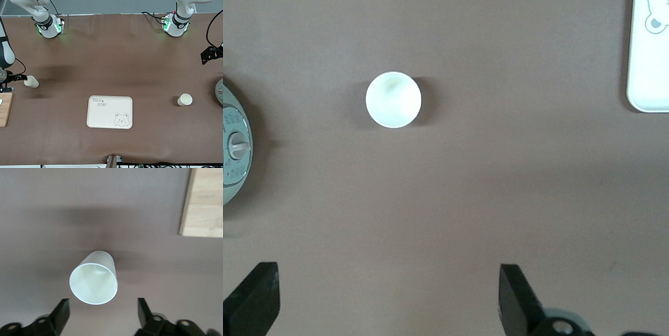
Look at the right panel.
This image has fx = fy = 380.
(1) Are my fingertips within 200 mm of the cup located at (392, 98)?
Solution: no
